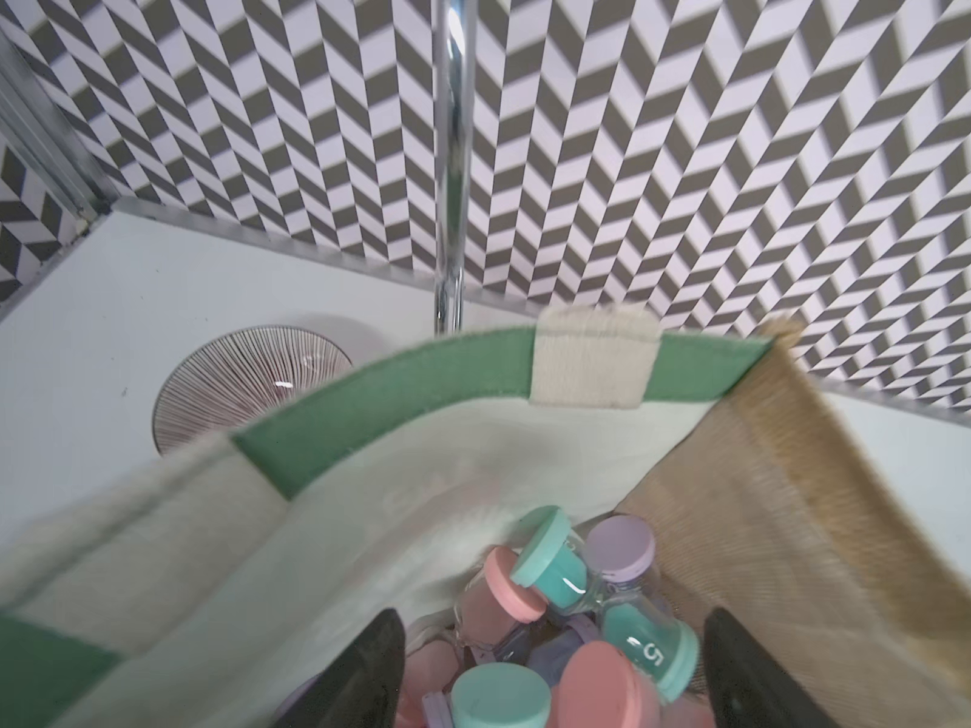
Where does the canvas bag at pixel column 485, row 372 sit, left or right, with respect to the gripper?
Left
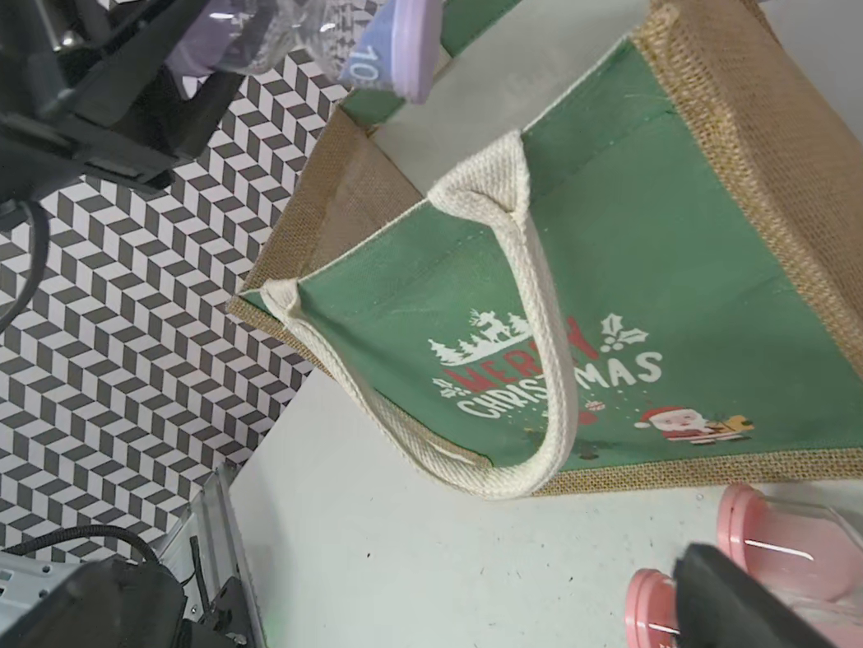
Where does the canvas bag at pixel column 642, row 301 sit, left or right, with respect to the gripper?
Right
